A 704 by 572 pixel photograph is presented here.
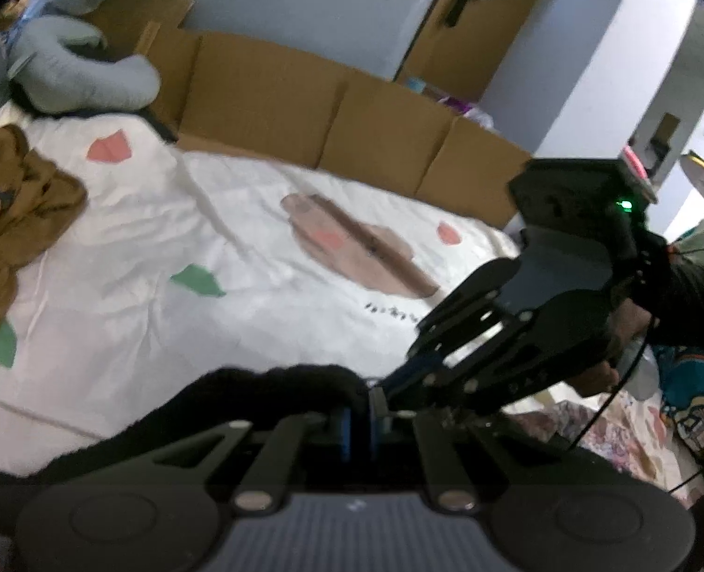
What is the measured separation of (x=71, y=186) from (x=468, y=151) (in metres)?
0.630

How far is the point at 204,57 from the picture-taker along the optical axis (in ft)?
1.585

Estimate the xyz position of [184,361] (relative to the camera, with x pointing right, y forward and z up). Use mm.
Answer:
(-123, 230, -53)

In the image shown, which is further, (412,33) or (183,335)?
(412,33)

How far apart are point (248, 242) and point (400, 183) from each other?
0.387 meters

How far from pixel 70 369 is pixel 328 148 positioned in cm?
55.1

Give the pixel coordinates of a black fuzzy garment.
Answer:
(210, 408)

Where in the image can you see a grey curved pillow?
(79, 77)

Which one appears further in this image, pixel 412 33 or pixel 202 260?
pixel 412 33

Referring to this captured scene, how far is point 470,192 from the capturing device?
658 mm

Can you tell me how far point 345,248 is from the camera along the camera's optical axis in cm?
42.3

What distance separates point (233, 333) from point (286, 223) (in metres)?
0.186

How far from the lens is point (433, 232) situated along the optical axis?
57.1cm

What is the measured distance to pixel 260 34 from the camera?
1.715ft

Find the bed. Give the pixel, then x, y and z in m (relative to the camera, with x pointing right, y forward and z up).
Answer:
[126,250], at (-0.213, 0.279, 0.039)

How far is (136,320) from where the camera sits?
23.5 centimetres

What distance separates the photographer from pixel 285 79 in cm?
53.5

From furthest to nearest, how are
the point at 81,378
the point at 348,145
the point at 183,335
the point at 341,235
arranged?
the point at 348,145 > the point at 341,235 > the point at 183,335 > the point at 81,378

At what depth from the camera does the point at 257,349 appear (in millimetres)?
266

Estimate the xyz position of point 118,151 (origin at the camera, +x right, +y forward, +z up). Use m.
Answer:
(-0.283, 0.332, 0.171)
